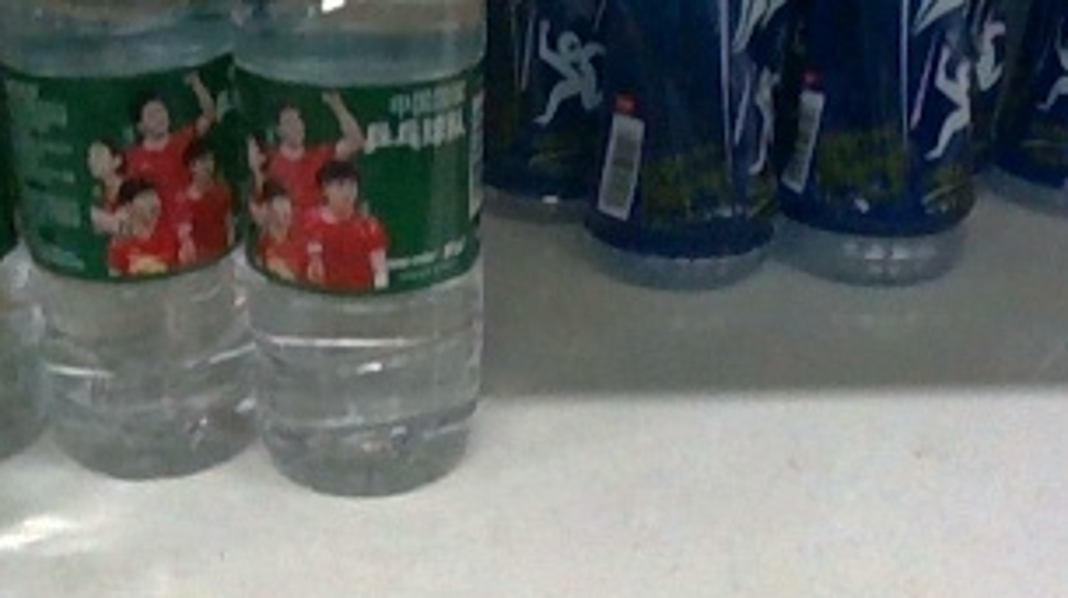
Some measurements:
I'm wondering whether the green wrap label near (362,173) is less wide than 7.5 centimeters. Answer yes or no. yes
